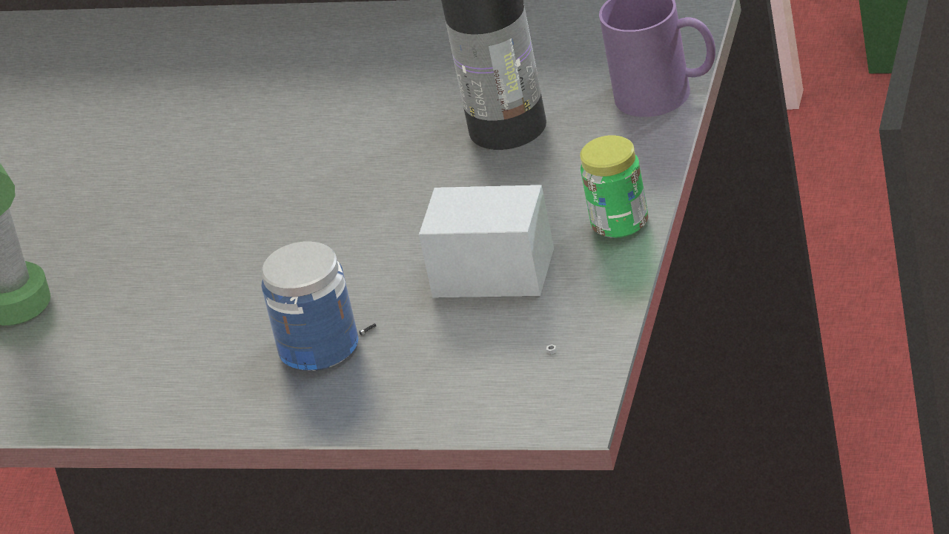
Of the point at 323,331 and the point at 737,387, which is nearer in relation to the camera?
the point at 323,331

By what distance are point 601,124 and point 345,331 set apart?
0.457 m

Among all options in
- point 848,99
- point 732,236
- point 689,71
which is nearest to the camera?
point 689,71

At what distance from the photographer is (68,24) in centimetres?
490.8

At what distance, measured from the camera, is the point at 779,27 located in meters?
6.072

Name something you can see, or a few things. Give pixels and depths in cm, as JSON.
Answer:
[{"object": "jar", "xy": [308, 306], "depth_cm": 421.8}]

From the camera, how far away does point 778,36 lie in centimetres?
608.3

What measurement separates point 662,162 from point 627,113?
0.107 metres

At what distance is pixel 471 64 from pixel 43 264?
0.522 m

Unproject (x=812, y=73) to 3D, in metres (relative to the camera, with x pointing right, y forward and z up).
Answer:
(0.515, 6.233, 0.295)

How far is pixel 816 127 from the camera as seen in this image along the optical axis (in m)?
6.116

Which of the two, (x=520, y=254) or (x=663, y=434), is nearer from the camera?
(x=520, y=254)

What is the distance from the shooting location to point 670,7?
4530mm

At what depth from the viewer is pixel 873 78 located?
619.6 centimetres

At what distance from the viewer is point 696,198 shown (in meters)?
5.029

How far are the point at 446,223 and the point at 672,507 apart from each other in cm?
115.0

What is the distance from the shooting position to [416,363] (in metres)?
4.255

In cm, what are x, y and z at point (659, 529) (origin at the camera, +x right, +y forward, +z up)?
(24.3, 537.9, -34.6)
